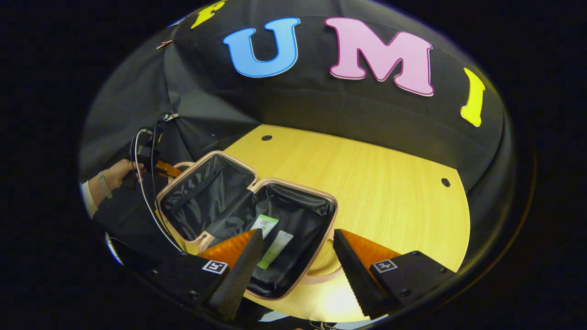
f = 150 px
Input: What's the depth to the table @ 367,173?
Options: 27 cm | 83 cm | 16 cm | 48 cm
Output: 48 cm
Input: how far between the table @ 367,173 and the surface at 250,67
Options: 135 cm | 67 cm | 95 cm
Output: 67 cm
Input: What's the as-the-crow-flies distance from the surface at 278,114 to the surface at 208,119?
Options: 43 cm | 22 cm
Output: 43 cm
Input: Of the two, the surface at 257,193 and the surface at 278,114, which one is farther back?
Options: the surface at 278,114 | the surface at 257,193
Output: the surface at 278,114
